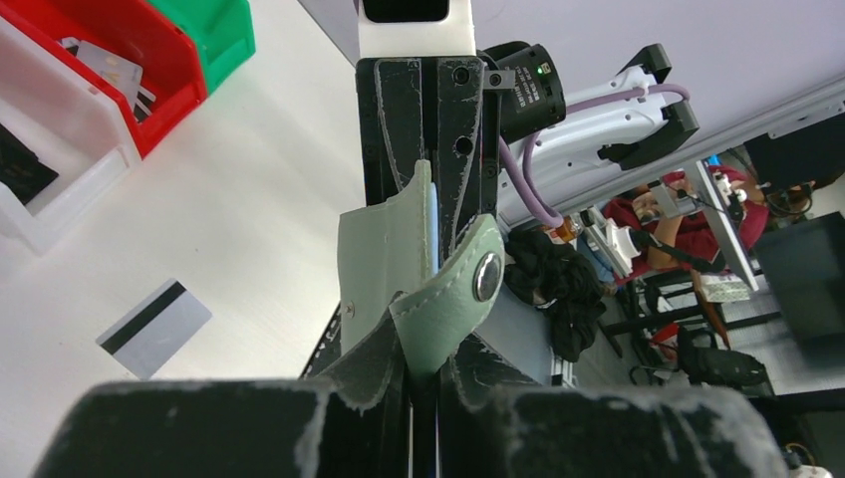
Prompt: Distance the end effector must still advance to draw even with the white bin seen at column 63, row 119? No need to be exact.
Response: 24cm

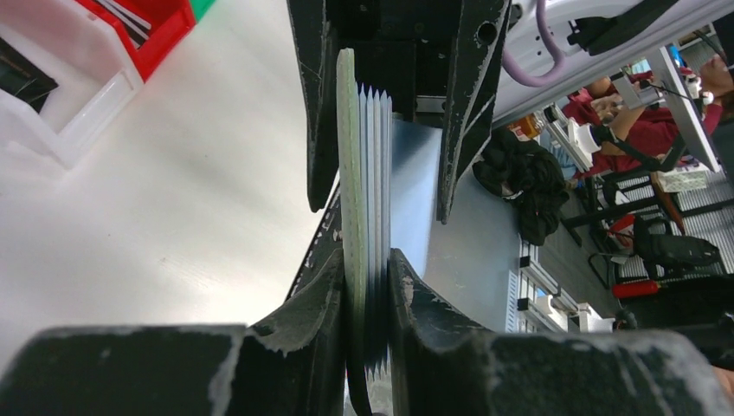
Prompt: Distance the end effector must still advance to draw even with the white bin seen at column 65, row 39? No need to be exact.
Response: 28cm

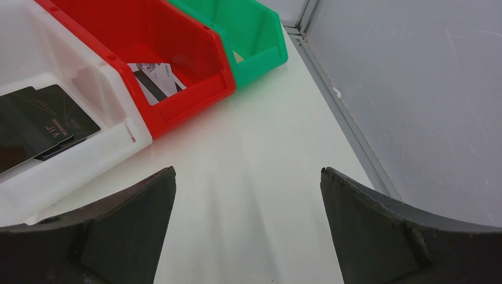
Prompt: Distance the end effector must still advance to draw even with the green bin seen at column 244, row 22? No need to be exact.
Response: 31cm

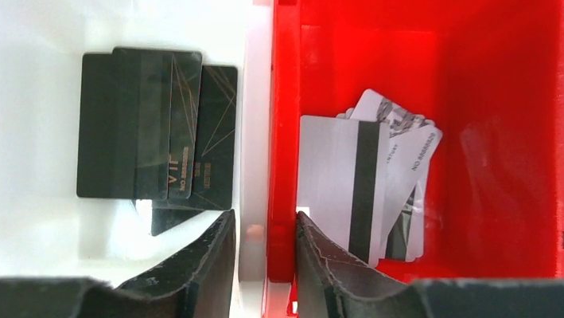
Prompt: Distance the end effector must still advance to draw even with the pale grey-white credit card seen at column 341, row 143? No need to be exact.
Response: 7cm

